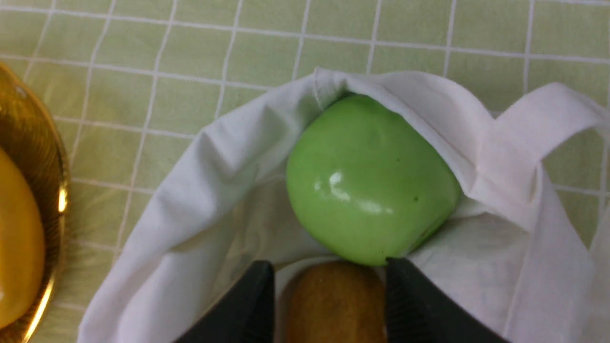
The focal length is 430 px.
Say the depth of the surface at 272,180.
25.4 centimetres
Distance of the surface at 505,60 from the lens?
28.0 centimetres
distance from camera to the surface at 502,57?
28.1 centimetres
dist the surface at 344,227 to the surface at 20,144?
22.0 centimetres
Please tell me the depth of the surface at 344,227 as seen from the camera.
20.3 centimetres
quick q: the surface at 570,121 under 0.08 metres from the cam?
no
